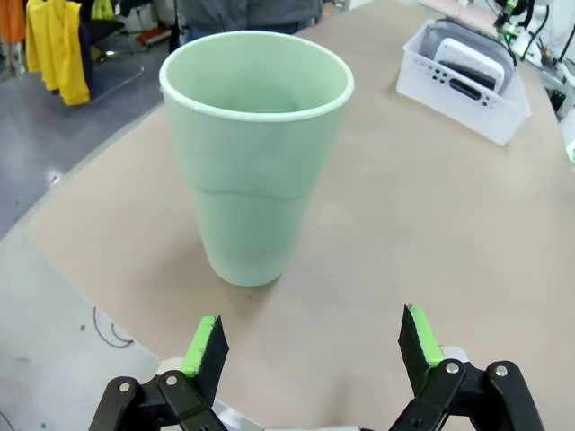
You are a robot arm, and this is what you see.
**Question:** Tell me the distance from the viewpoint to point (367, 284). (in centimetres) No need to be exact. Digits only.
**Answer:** 25

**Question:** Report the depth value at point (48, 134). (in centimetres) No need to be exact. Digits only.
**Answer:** 143

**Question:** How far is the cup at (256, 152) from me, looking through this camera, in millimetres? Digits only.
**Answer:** 121

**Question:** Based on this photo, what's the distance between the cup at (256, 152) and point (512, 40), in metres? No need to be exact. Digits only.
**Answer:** 2.24

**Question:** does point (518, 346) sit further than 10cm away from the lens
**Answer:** Yes.

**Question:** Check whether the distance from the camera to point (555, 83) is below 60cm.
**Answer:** No.

